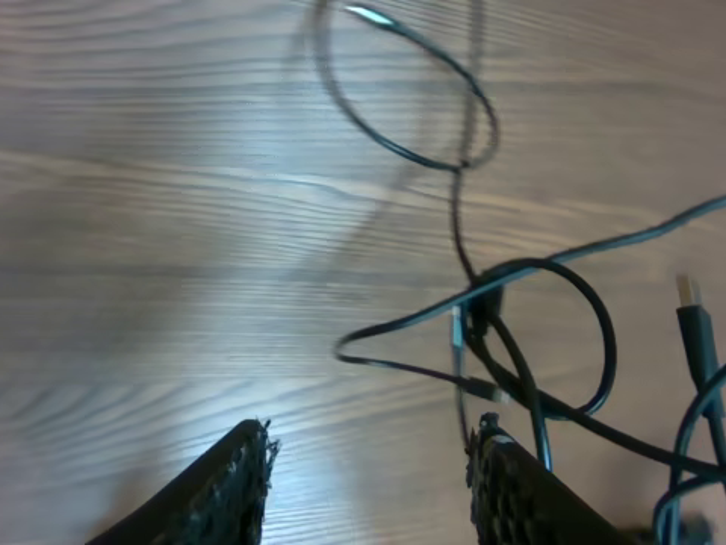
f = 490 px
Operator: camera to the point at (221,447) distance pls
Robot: It's 82 mm away.
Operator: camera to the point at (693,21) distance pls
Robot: It's 450 mm away.
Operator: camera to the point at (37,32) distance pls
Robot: It's 310 mm away.
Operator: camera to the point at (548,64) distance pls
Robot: It's 416 mm away.
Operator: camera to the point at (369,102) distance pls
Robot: It's 378 mm away.
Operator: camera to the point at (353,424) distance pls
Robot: It's 430 mm away.
